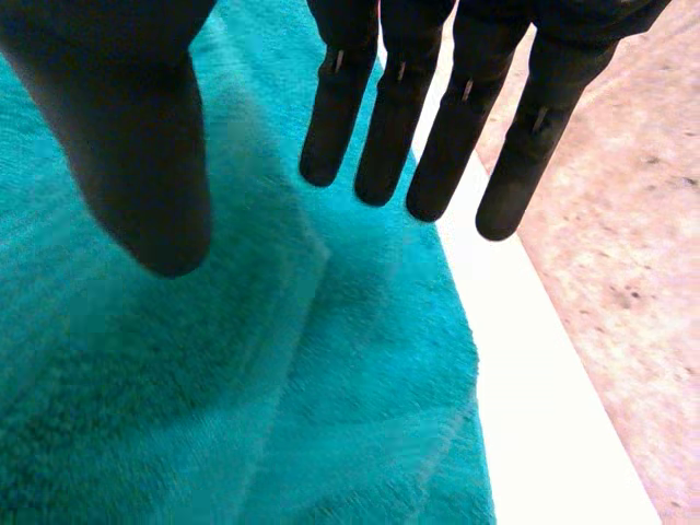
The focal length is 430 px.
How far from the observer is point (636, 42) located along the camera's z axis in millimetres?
440
